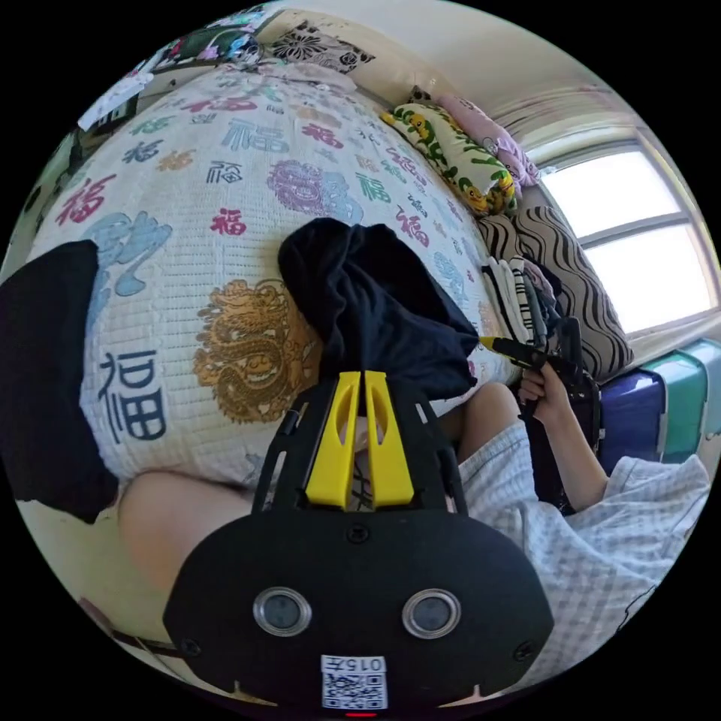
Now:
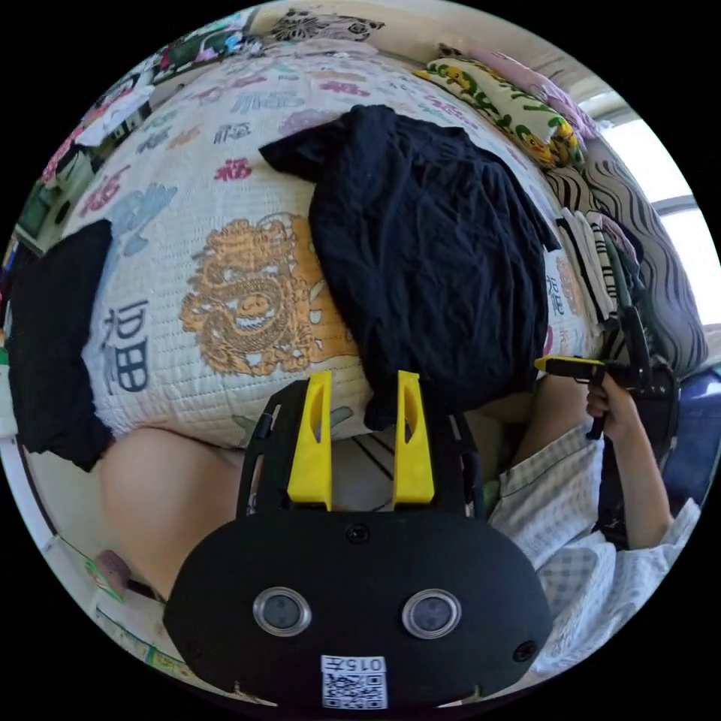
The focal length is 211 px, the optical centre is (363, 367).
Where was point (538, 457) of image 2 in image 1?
[470, 461]
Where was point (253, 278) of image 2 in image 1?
[256, 339]
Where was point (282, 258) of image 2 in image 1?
[278, 323]
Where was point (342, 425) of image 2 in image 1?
hidden
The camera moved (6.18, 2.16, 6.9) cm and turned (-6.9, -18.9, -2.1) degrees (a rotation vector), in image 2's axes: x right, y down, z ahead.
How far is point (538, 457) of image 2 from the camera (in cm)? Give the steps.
In image 1: (470, 461)
Lens distortion: too large to triangulate
Depth ~ 25.1 cm
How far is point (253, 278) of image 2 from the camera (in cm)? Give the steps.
In image 1: (256, 339)
Lens distortion: too large to triangulate
Depth ~ 17.2 cm
